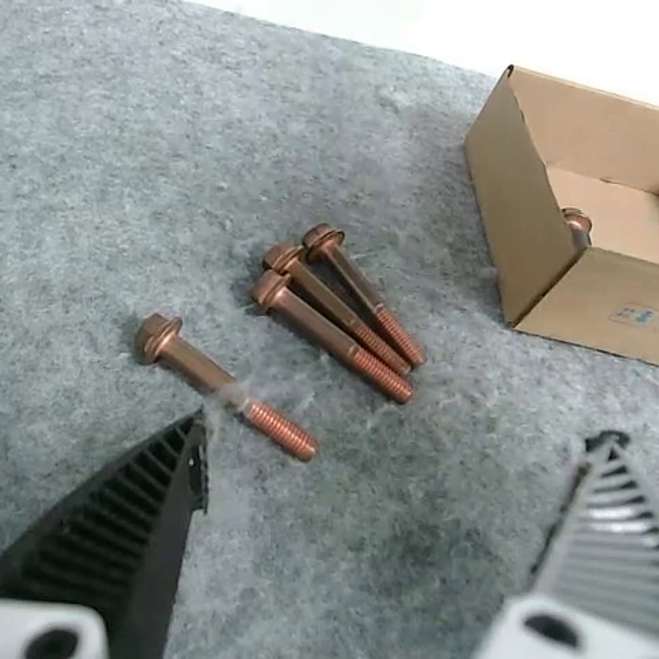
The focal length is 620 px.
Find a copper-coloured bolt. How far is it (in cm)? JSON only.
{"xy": [158, 342], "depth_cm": 22.1}
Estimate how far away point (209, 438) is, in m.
0.213
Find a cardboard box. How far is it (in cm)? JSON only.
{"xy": [552, 144], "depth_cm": 37.6}
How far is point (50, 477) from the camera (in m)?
0.192
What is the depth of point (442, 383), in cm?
25.5
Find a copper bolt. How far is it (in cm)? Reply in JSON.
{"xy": [271, 294], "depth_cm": 24.7}
